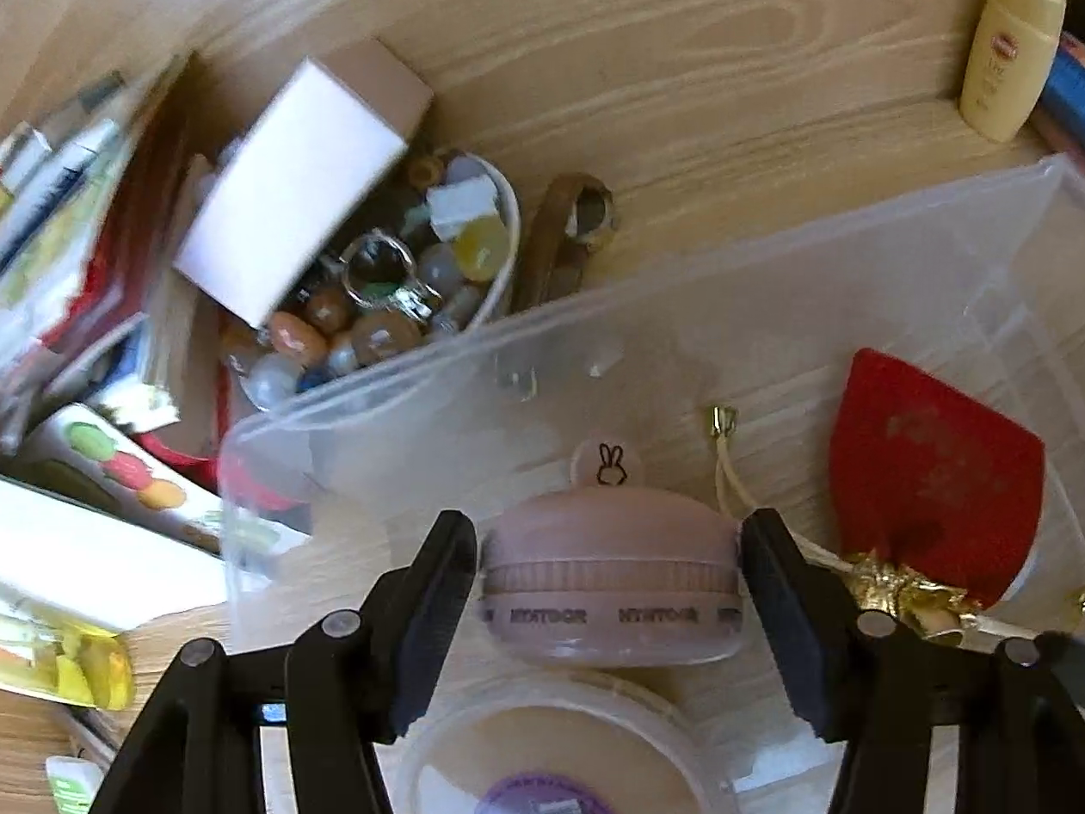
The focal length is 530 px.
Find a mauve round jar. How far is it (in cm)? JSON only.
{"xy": [611, 596], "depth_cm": 8.9}
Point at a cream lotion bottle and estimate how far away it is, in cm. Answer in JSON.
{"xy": [1009, 55], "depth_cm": 16.9}
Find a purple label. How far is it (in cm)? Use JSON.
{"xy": [564, 801], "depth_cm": 7.4}
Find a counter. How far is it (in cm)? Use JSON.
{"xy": [654, 27], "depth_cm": 16.8}
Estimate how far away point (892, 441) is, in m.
0.141
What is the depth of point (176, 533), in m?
0.119
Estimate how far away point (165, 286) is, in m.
0.098
